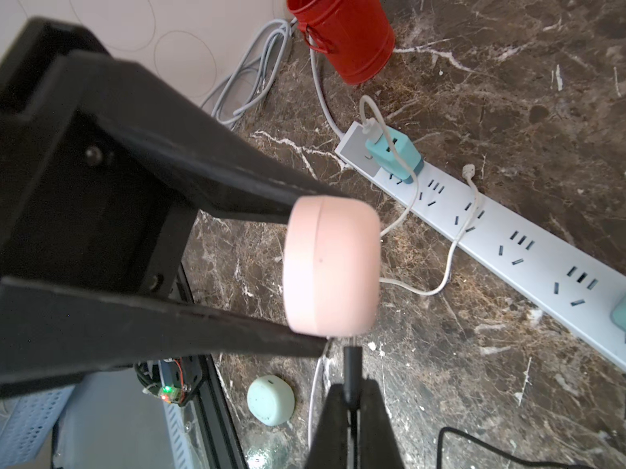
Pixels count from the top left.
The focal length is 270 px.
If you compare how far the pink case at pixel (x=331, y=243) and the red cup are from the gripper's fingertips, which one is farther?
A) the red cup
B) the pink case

A) the red cup

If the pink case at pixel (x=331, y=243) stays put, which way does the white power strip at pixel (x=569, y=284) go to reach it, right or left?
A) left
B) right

A) left

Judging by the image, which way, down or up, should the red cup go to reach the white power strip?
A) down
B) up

A) down

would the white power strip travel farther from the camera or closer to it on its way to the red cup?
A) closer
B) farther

B) farther

